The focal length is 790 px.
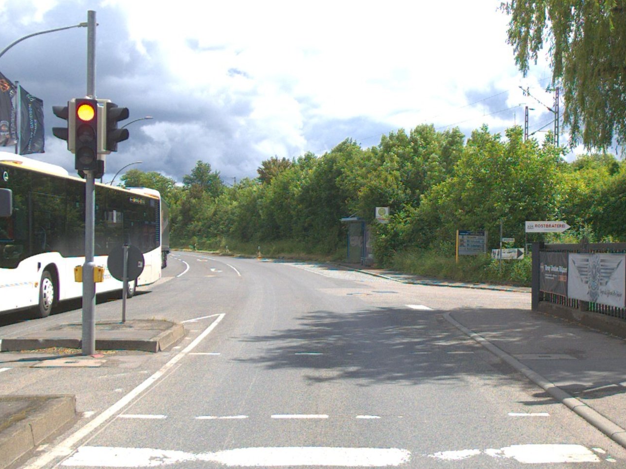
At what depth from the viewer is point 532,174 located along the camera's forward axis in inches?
1401

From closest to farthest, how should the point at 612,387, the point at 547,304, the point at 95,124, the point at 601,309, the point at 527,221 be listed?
the point at 612,387
the point at 95,124
the point at 601,309
the point at 547,304
the point at 527,221

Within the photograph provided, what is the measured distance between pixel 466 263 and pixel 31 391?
92.9 feet

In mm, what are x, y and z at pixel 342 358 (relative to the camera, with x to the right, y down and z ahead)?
(393, 1556, 10380)

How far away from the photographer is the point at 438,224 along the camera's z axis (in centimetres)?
4339

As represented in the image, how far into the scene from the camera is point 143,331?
1194cm

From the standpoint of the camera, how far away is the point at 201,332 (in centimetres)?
1327

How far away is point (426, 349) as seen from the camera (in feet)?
36.1

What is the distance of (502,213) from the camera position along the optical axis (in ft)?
112

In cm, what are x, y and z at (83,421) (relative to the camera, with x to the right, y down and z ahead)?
(-191, 150, 678)

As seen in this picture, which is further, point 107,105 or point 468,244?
point 468,244

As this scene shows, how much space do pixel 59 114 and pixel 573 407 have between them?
706 centimetres

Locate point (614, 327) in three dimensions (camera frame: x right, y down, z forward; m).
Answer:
(4.74, 1.40, 12.09)

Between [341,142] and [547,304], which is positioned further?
[341,142]

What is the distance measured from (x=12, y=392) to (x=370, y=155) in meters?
46.9

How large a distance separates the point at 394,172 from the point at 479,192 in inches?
457

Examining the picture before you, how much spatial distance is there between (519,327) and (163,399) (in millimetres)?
7412

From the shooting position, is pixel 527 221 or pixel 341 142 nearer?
pixel 527 221

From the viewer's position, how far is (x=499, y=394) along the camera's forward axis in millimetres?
7804

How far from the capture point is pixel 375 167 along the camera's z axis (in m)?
50.0

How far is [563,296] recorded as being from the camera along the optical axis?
15340 millimetres

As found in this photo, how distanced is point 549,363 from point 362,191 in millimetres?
38649

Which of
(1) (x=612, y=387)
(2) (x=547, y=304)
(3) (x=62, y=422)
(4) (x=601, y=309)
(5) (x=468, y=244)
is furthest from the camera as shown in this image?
(5) (x=468, y=244)
